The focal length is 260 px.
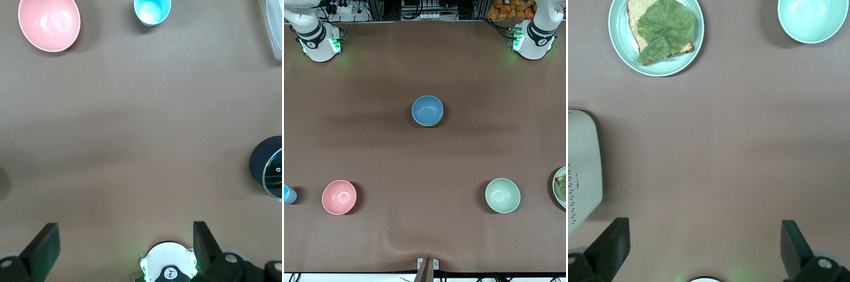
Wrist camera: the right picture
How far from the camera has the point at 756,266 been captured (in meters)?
0.692

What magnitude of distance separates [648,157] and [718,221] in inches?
9.46

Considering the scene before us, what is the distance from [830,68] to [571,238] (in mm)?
778

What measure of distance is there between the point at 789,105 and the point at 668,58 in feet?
0.943

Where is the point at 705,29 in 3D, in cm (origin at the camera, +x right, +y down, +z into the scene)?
(-0.6, -23.9, 54.9)

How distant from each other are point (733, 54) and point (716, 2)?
110 mm

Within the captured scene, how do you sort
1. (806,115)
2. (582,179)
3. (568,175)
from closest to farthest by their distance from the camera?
(568,175) → (582,179) → (806,115)

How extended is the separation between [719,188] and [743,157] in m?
0.099

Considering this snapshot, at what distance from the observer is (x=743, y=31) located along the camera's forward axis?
21.44 inches

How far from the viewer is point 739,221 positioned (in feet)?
2.167

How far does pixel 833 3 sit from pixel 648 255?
2.445 ft

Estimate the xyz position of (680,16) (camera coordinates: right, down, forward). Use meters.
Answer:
(-0.057, -0.252, 0.518)

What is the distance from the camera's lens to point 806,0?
51.0 cm

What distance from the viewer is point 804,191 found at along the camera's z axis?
628mm

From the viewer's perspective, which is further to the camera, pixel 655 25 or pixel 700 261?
pixel 700 261

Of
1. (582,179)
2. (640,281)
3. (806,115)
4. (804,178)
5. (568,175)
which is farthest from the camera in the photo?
(640,281)

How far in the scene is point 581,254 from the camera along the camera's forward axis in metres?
0.119

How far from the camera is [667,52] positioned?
1.729 ft

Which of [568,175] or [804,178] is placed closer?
[568,175]

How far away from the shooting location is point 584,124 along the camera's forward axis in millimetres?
565

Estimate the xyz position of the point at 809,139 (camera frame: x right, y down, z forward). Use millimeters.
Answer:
(237, -2, 595)

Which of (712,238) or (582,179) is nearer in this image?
(582,179)

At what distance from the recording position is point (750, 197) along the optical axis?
2.105ft
